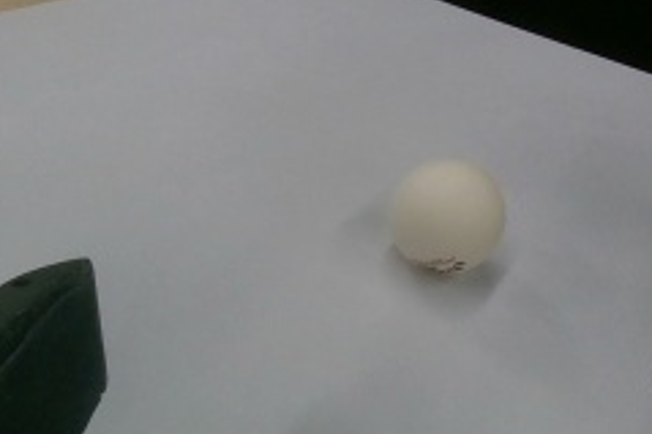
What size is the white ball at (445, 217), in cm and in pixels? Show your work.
True size ≈ 3.8 cm
Edges: (391, 217), (503, 217)
Size in the image = 503 - 391 = 112 px
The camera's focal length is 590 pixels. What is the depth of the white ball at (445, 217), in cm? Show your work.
Distance = focal length * true size / size in the image = 590 * 3.8 / 112 = 20.0 cm
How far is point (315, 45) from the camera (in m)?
0.359
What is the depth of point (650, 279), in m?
0.229
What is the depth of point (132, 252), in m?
0.207
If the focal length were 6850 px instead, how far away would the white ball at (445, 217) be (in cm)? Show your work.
Distance = focal length * true size / size in the image = 6850 * 3.8 / 112 = 232.4 cm
